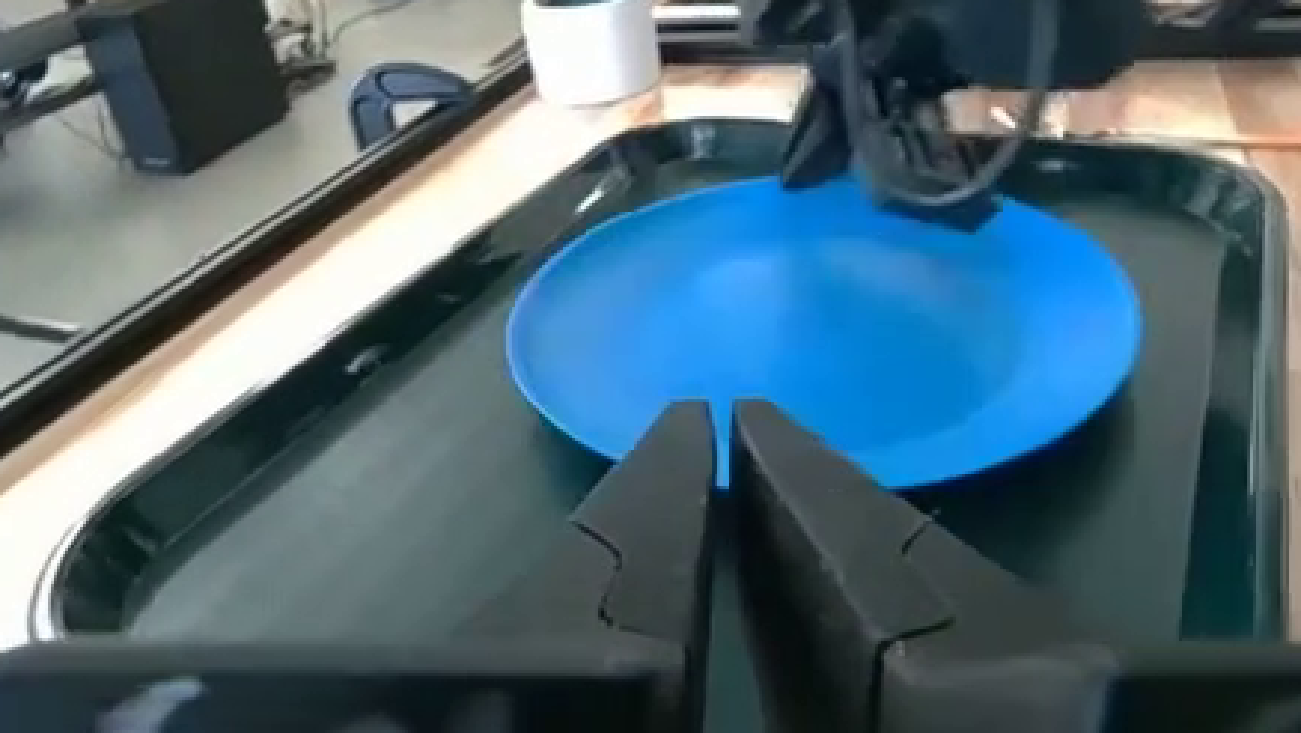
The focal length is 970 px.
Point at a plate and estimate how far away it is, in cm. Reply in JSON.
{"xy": [936, 341], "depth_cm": 38.7}
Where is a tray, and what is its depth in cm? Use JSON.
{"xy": [331, 522], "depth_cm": 33.9}
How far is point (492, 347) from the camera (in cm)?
43.1
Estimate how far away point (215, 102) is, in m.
3.486
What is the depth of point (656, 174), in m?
0.571
